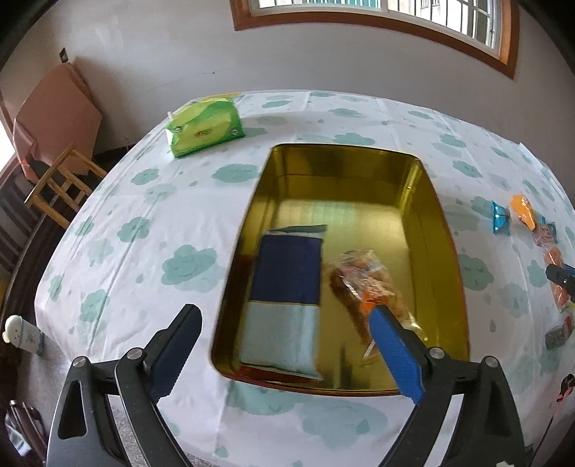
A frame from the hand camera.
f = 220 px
From the viewpoint, the spot at pixel column 318, row 110 is farther than the spot at pixel column 449, row 325 by approximately 0.284 metres.
Of the spot at pixel column 410, row 356 and the spot at pixel column 271, row 410, the one with the larger depth is the spot at pixel column 271, row 410.
From the lens, the spot at pixel column 253, row 418 is about 0.128 metres away.
